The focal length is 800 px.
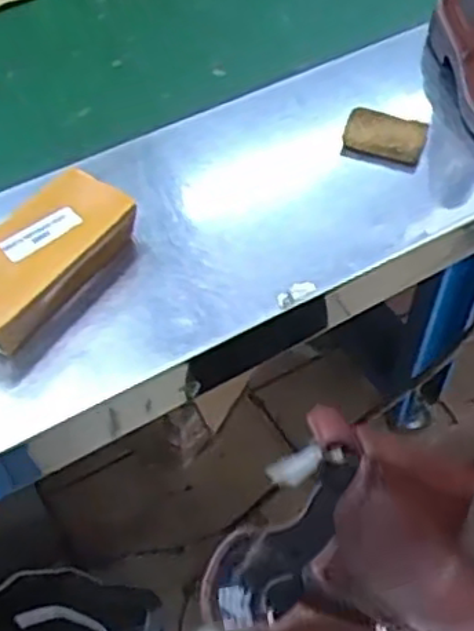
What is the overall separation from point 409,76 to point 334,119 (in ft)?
0.295

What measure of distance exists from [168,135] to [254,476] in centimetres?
74.2

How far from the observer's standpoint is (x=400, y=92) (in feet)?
2.682

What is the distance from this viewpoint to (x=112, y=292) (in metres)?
0.610

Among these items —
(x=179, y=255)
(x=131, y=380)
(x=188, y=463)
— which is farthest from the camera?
(x=188, y=463)

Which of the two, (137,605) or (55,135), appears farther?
(137,605)

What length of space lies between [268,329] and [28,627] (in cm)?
56.9

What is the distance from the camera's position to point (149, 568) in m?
1.187

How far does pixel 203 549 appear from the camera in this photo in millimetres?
1205

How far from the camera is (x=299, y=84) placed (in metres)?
0.768

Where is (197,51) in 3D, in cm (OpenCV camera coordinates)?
(-4.2, -28.3, 88.3)

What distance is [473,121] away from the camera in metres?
0.720

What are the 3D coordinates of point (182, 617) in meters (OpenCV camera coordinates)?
(-0.082, 0.454, 1.169)

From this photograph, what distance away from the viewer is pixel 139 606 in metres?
0.965

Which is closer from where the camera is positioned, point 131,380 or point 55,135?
point 131,380

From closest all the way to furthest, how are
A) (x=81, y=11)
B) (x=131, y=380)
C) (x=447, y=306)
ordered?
(x=131, y=380), (x=81, y=11), (x=447, y=306)

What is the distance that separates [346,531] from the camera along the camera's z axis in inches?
11.75

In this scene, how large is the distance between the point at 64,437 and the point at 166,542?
0.780 m

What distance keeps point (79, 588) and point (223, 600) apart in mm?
688

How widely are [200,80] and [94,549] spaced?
745mm

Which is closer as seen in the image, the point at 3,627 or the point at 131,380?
the point at 131,380

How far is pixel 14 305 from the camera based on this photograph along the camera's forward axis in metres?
0.559

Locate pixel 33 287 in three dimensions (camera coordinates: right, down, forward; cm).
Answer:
(-14.4, -2.0, 56.9)
